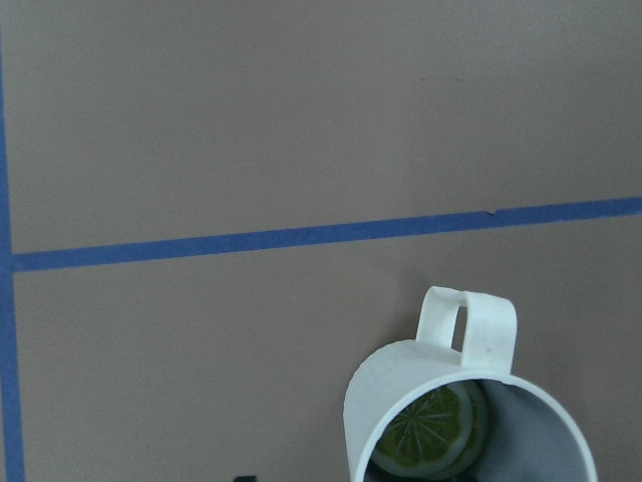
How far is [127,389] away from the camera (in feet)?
0.82

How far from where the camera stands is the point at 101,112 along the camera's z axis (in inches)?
10.16

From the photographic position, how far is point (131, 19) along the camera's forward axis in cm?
26.1

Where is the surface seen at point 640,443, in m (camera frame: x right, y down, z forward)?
(0.175, 0.110, 0.254)

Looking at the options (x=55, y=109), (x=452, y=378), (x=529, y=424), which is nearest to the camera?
(x=452, y=378)

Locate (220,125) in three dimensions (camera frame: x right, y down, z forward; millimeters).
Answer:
(-56, -66, 259)

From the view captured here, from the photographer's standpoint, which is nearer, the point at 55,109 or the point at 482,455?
the point at 482,455

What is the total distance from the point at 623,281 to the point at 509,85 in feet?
0.41

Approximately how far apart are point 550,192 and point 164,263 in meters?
0.22

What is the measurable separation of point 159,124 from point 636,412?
0.31m

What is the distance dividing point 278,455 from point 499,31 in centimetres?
26.5

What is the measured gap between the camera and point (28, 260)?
0.831ft

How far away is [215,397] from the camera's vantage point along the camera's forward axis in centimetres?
25.2

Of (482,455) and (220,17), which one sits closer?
(482,455)

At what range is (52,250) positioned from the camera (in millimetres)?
254

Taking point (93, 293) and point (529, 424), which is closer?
point (529, 424)

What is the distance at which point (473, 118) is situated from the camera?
261 mm

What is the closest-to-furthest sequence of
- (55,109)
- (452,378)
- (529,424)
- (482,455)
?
(452,378) < (529,424) < (482,455) < (55,109)

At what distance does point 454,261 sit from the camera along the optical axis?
25.7 cm

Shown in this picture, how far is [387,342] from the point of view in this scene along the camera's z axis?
25.5 cm

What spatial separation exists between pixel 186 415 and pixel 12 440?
3.70 inches

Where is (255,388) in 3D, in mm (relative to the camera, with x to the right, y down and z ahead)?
(-36, 78, 252)

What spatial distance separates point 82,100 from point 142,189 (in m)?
0.06
